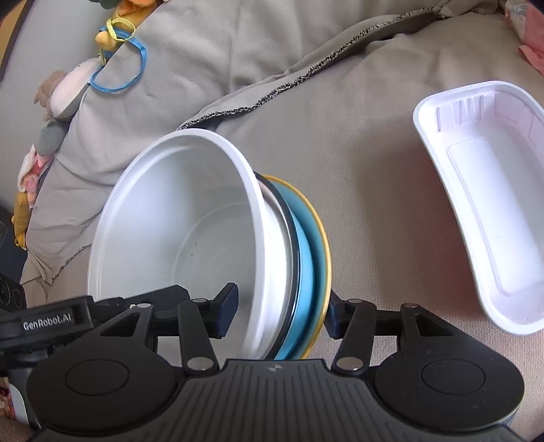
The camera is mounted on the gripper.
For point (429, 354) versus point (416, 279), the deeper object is point (416, 279).
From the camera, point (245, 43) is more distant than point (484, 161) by 9 inches.
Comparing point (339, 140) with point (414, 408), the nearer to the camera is point (414, 408).
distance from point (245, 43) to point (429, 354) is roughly 19 inches
